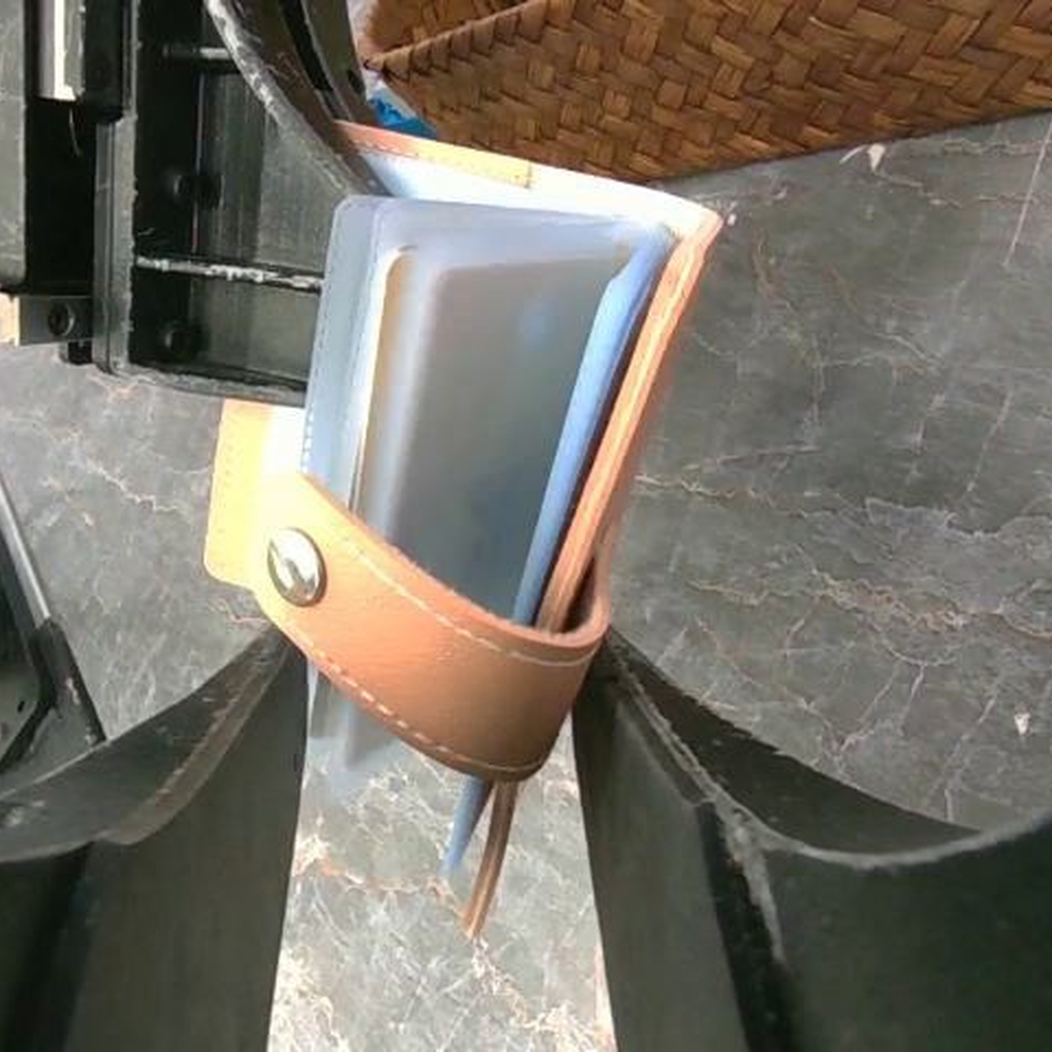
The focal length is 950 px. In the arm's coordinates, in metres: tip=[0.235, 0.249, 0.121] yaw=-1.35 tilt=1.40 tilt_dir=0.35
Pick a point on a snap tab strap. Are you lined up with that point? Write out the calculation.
Snap tab strap: pixel (448, 636)
Where the gripper would land if it went straight down: (438, 635)
Offset right in the image: about 0.023 m
Offset up in the image: about -0.014 m
Image right, in the arm's axes = (cos(yaw), sin(yaw)) = (cos(-1.35), sin(-1.35)) = (0.219, -0.976)
Image up, in the arm's axes = (-sin(yaw), cos(yaw)) = (0.976, 0.219)
Move = offset right * image right + offset up * image up = 0.023 * (0.219, -0.976) + (-0.014) * (0.976, 0.219) = (-0.009, -0.026) m
Target = tip + move = (0.235, 0.249) + (-0.009, -0.026) = (0.226, 0.223) m
Distance to move = sqrt((-0.009)^2 + (-0.026)^2) = 0.028 m
Lined up (within 0.02 m)? 0.028 >= 0.02, so no
